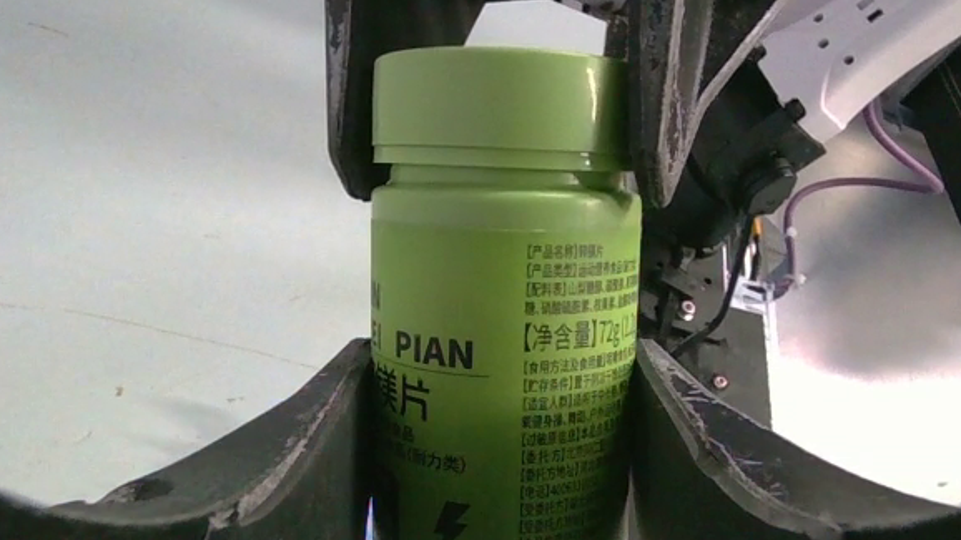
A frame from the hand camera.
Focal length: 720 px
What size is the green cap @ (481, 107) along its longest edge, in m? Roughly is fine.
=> I'd guess 0.04 m.
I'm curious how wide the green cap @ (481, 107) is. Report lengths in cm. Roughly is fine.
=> I'd estimate 2 cm.
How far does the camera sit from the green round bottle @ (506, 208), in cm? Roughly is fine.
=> The green round bottle @ (506, 208) sits about 11 cm away.
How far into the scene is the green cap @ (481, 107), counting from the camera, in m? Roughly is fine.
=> Its depth is about 0.11 m.
